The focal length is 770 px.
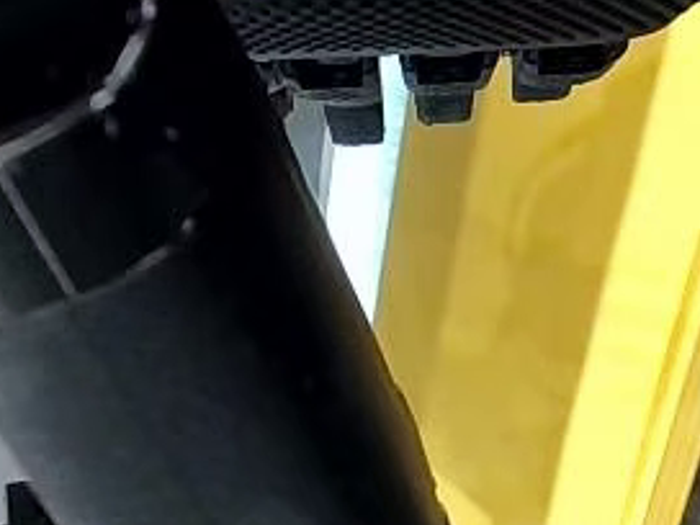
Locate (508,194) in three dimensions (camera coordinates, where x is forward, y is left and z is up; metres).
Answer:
(0.622, -0.127, 0.054)

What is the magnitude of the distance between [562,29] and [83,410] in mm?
57

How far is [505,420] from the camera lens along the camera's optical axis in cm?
60.4

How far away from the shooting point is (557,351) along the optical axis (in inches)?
21.76

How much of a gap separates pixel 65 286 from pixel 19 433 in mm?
15

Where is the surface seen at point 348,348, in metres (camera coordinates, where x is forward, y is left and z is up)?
(0.065, 0.000, -0.007)

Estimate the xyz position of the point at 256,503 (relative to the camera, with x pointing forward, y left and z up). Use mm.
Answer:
(62, 8, -20)

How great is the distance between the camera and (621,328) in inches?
19.44

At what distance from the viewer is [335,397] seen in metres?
0.063

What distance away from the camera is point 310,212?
0.209ft

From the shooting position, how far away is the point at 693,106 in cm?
45.1

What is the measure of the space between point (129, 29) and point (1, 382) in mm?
26

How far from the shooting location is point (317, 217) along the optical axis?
0.214 feet

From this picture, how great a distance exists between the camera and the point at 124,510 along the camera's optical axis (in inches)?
2.41

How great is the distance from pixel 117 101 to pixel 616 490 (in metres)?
0.501

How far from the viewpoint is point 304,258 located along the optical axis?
6.1cm

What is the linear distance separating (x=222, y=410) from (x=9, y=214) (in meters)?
0.020
